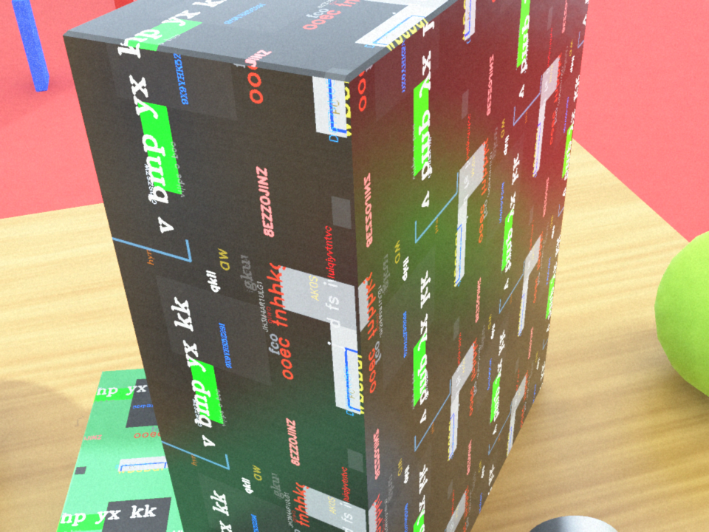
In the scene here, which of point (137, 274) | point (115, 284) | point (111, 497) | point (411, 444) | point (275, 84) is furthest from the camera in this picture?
point (115, 284)

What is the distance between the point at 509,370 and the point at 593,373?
0.300 ft

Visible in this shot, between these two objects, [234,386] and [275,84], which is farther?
[234,386]

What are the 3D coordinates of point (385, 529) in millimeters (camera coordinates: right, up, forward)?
(8, -67, 208)

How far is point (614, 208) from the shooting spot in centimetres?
48.6

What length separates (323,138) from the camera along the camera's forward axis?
142mm

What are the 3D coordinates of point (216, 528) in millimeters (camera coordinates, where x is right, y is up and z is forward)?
(-39, -74, 232)

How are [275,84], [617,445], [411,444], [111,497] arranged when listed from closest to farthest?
[275,84] → [411,444] → [111,497] → [617,445]

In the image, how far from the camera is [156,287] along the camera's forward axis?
0.19 m

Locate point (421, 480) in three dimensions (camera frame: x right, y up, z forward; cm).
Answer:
(1.8, -5.9, 22.7)

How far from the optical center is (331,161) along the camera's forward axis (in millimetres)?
144

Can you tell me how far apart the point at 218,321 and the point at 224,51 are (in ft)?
0.21

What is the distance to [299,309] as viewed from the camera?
0.550 feet

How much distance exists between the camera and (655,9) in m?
2.96

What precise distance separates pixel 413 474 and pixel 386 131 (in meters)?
0.10

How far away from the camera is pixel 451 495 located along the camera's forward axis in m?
0.26

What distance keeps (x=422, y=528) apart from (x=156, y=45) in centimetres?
15.7

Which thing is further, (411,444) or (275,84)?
(411,444)

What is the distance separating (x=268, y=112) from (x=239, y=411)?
0.268 feet

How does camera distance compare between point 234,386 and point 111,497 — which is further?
point 111,497

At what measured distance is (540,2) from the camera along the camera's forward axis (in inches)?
8.66

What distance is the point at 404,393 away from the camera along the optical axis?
196 millimetres

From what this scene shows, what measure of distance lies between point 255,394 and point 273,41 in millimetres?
82
